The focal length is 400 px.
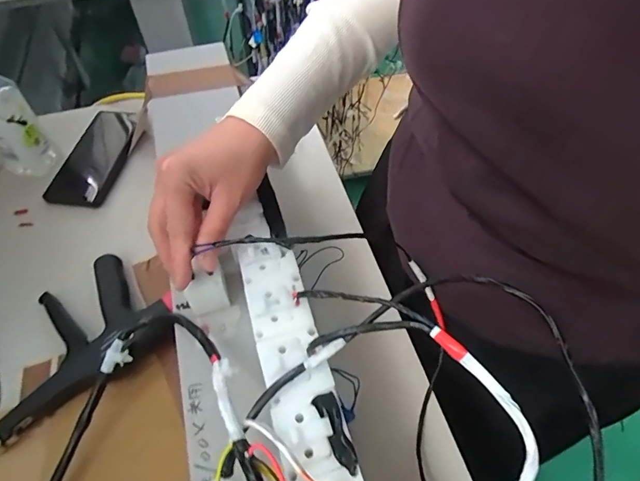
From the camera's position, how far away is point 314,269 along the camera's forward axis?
433 mm

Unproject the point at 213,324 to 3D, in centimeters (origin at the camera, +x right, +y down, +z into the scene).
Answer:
(-9.0, 7.1, 33.9)

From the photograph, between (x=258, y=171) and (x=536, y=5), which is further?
(x=258, y=171)

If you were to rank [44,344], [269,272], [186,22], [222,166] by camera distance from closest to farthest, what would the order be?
[222,166] < [269,272] < [44,344] < [186,22]

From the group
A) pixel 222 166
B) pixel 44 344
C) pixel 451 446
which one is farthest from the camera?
pixel 44 344

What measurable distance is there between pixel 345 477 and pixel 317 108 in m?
0.274

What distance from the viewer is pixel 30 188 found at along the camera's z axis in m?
0.502

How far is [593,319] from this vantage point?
1.052 feet

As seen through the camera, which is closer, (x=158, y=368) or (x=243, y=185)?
(x=243, y=185)

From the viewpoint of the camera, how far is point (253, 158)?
301 mm

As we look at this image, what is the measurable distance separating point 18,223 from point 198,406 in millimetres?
364

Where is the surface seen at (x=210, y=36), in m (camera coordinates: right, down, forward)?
(-0.298, -0.554, 1.064)

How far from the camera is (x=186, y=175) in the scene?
28.2cm

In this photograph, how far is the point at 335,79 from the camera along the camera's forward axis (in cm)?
34.3

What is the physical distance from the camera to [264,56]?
104.7cm

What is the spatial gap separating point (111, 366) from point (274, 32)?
3.073 ft

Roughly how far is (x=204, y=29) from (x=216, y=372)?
104.5cm

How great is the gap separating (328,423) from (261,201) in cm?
18.5

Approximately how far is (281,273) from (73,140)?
424 mm

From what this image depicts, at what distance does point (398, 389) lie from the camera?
0.392 meters

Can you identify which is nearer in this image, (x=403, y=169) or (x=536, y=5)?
(x=536, y=5)

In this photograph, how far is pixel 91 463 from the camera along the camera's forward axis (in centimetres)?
33.6

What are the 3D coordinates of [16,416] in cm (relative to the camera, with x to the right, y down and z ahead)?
(-26.2, 15.1, 34.4)
